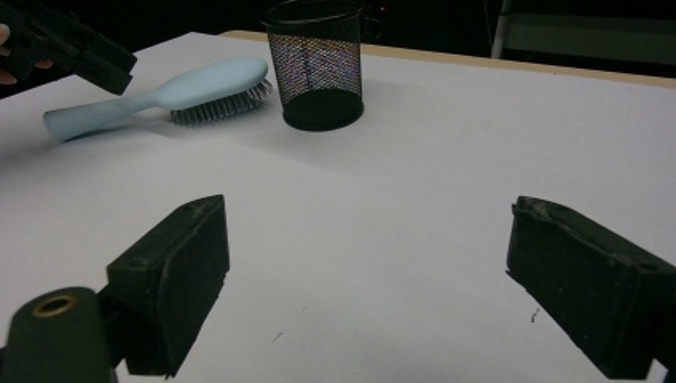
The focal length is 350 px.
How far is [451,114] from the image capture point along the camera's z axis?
0.332 m

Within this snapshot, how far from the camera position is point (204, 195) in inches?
10.53

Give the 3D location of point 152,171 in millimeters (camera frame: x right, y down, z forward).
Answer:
(-160, -17, 297)

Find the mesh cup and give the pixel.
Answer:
(314, 67)

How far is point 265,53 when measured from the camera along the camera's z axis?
0.512 m

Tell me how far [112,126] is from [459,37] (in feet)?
5.920

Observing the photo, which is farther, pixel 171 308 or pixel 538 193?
pixel 538 193

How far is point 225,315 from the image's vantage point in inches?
7.38

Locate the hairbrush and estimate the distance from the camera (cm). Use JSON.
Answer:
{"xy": [192, 88], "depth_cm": 32.8}

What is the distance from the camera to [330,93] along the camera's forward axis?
0.305m

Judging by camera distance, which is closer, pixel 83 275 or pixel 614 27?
pixel 83 275

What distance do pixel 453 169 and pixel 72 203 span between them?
0.987 ft

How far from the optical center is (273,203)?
254 millimetres

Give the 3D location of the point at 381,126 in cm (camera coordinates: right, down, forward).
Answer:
(4.1, -6.0, 32.4)

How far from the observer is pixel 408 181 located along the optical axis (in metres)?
0.260

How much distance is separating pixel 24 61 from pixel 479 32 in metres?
1.875

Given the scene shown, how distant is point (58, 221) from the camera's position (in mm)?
257

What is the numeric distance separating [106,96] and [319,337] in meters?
0.430

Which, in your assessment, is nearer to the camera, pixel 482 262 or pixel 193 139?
pixel 482 262
